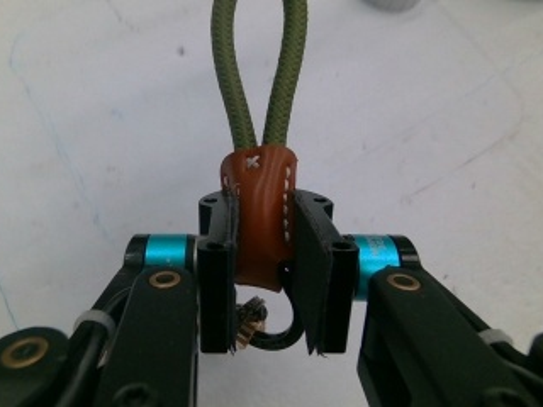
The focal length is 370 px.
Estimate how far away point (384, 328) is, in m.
0.068
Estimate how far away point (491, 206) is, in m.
0.218
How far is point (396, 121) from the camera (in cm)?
23.0
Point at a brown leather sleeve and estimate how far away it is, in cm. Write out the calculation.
Pixel: (258, 168)
Endpoints: (254, 284), (259, 147)
Size in pixels = √((259 - 254)² + (284 - 147)²) = 137 px
Physical size ≈ 3.9 cm
Depth = focal length × physical size / size in pixels = 370 × 3.9 / 137 = 10.5 cm
